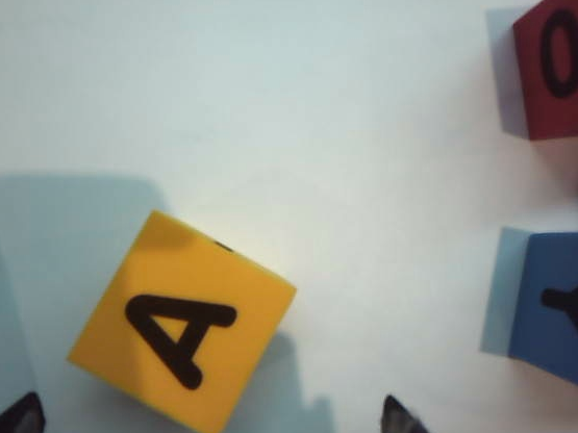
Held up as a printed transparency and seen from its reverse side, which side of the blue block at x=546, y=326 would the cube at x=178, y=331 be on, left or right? Right.
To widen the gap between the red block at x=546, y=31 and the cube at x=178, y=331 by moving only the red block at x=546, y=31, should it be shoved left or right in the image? Right.
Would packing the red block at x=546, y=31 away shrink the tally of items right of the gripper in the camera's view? Yes.
